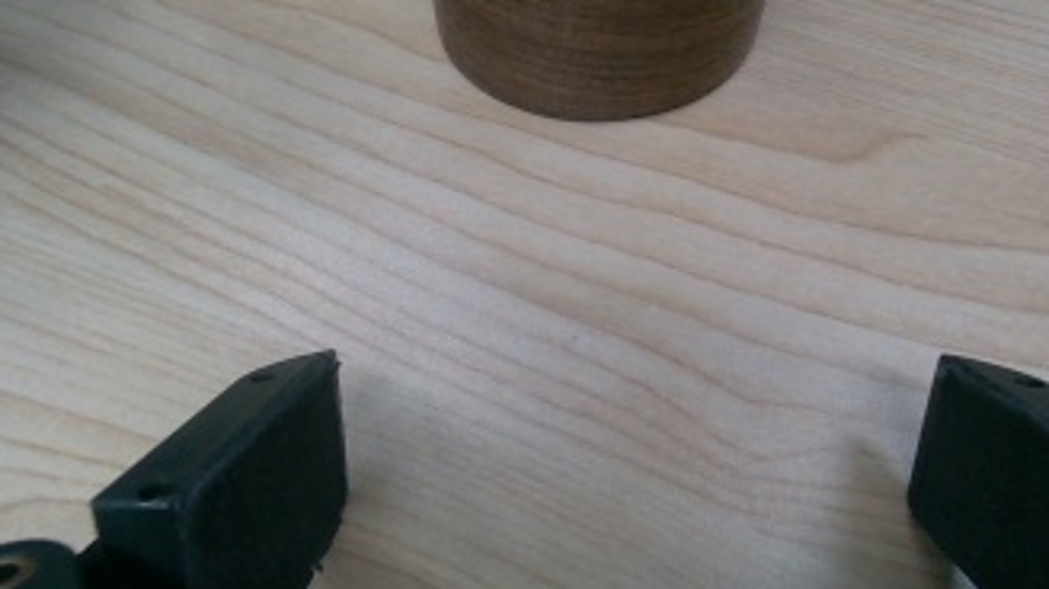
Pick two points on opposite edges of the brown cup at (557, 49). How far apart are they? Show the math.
Actual size ≈ 6.0 cm
Edge pixels: (446, 49), (749, 49)
Apparent size = 749 − 446 = 303 px
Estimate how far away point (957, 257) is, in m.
0.122
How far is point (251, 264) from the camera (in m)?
0.122
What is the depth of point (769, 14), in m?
0.152
